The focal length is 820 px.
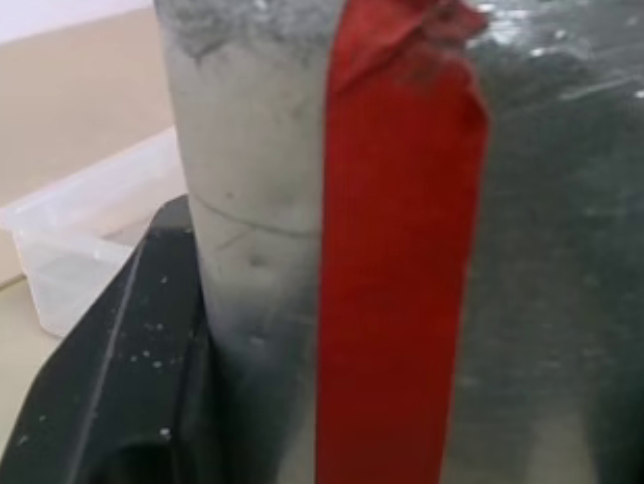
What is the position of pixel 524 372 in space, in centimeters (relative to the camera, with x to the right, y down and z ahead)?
(1.4, 0.9, 6.0)

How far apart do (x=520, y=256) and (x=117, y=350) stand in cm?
3.3

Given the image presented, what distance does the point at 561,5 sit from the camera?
53 mm

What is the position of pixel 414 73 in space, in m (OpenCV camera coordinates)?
(0.006, -0.011, 0.053)

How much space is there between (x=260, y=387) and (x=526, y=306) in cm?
2.2

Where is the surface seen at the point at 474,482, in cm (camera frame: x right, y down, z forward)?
(1.2, 1.8, 6.5)

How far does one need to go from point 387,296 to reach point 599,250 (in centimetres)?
1.5

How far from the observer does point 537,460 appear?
6.4cm

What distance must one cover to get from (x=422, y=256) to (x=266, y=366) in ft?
0.05

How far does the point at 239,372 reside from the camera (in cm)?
6.7

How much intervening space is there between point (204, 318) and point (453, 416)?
0.02 metres

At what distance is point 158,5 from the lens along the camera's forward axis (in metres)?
0.06

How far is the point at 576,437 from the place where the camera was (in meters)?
0.06

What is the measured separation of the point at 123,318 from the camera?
7.0 cm

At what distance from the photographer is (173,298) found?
7.1cm

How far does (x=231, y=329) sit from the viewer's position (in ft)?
0.21

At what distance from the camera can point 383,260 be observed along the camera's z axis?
56mm
